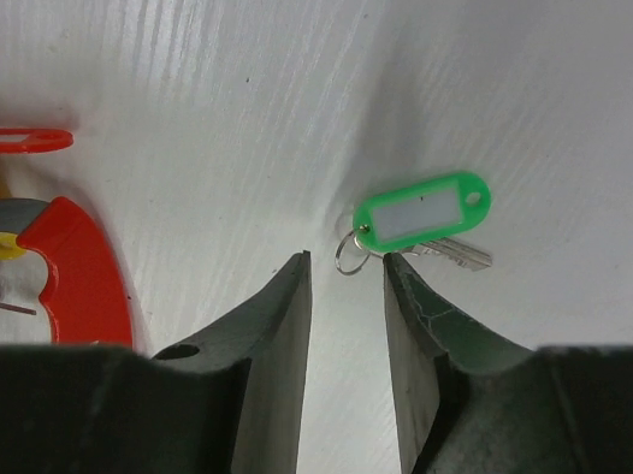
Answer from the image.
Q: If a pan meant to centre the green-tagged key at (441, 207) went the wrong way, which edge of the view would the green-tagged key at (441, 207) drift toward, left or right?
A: right
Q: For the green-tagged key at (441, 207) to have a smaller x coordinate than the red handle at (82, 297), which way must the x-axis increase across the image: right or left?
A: left
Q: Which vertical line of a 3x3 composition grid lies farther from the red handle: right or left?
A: right
